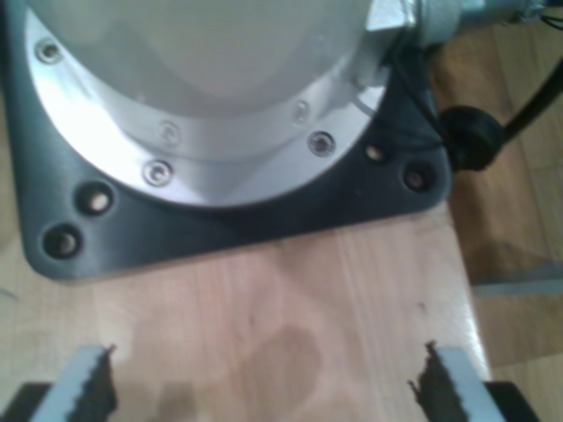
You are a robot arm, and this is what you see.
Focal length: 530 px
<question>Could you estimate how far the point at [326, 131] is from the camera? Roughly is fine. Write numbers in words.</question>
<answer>one hundred seventy-seven millimetres</answer>
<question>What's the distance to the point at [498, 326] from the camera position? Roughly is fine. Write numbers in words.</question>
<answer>nine hundred eighteen millimetres</answer>
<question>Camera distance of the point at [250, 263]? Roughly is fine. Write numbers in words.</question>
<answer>one hundred eighty-three millimetres</answer>
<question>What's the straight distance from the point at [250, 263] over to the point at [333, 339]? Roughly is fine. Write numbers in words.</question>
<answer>thirty-eight millimetres</answer>
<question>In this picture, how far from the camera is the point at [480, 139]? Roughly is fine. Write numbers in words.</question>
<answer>one hundred eighty-eight millimetres</answer>
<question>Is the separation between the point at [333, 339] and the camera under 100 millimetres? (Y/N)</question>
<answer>N</answer>
